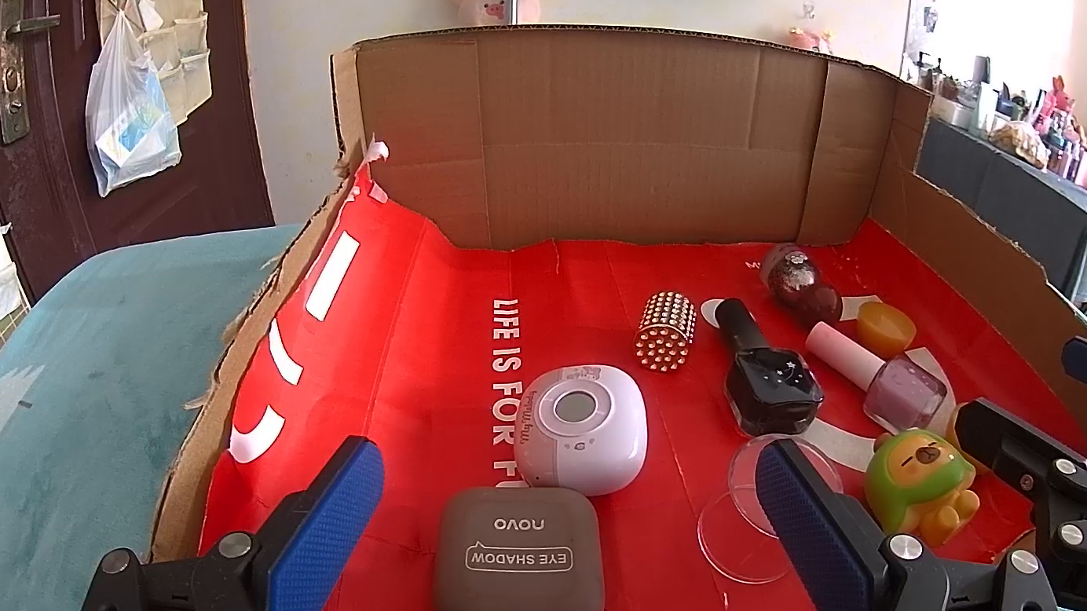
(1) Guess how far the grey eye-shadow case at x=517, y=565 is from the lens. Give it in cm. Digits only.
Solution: 12.0
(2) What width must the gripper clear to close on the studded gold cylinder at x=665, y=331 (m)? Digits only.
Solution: 0.024
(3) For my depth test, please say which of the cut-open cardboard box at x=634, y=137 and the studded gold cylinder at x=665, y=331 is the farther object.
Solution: cut-open cardboard box
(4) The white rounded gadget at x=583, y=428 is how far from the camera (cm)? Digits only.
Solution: 15.4
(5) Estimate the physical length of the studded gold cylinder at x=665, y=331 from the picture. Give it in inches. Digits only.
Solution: 1.5
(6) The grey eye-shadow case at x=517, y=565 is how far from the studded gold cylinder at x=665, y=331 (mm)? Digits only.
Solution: 117
